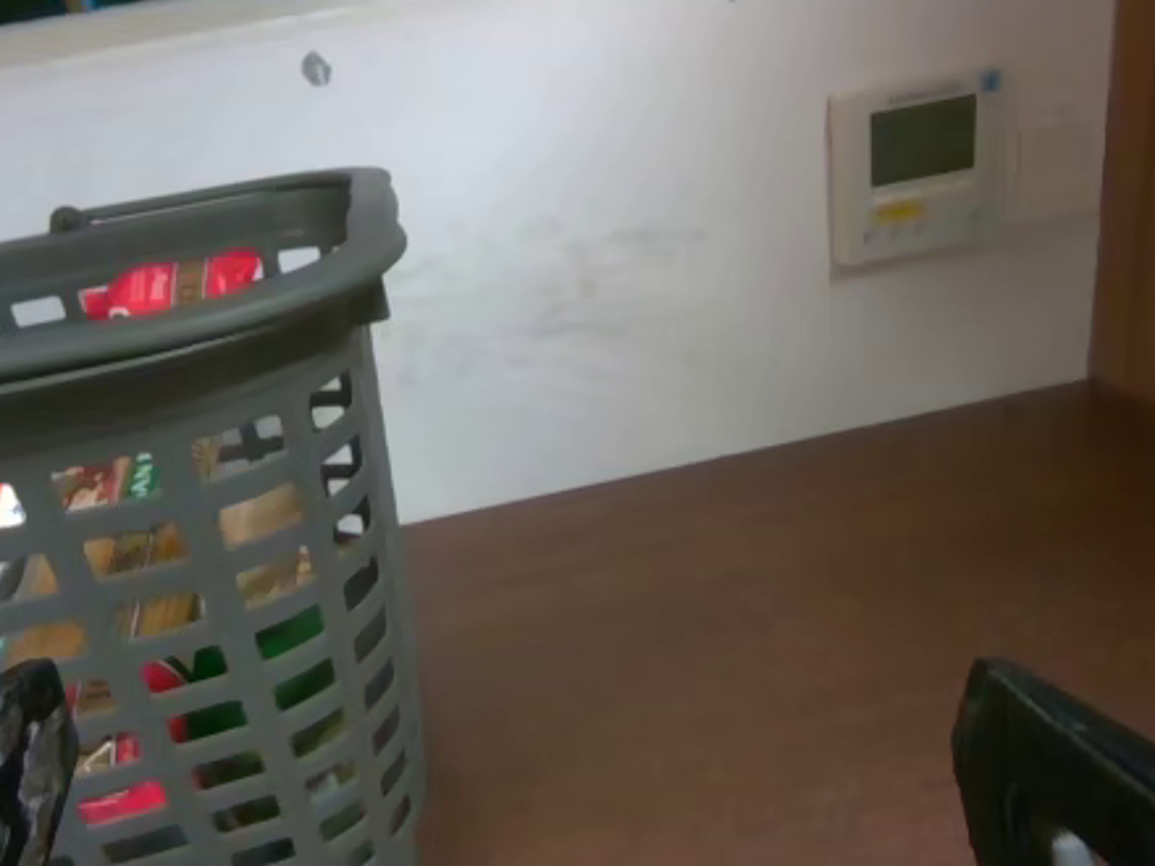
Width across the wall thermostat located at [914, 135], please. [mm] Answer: 125
